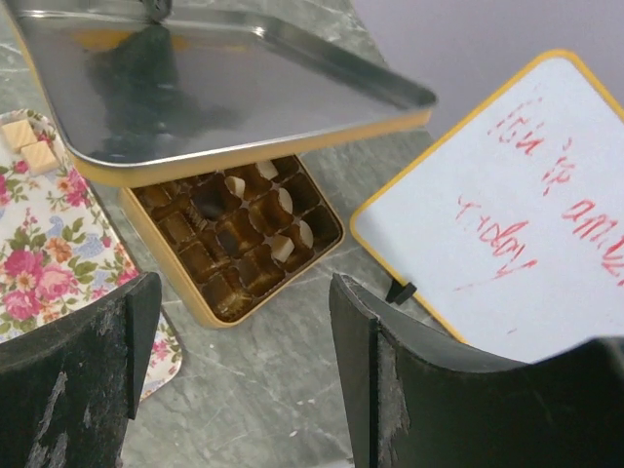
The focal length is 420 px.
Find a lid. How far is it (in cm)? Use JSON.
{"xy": [206, 93], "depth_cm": 20.6}
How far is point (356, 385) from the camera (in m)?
0.110
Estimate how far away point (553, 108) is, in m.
0.413
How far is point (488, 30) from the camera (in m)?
0.527
